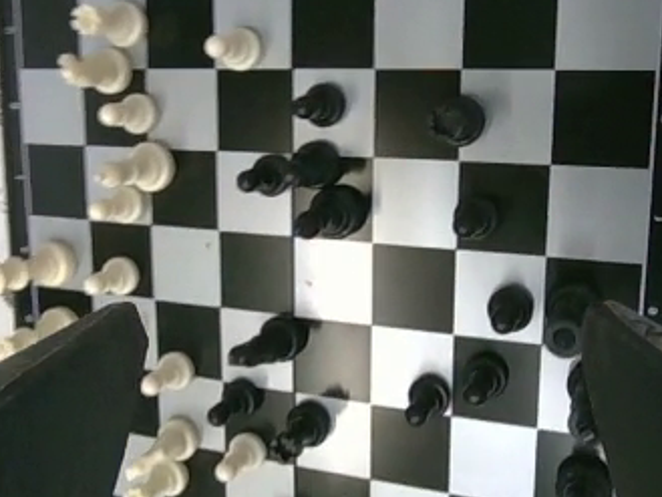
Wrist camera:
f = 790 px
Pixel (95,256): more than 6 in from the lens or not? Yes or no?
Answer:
yes
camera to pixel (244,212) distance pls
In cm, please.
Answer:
around 30.9 cm
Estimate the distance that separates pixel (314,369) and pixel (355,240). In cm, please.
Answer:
around 5.5 cm
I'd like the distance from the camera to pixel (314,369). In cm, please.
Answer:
around 31.1 cm
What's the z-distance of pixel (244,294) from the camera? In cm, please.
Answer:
around 31.7 cm
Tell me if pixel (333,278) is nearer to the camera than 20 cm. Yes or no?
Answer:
no
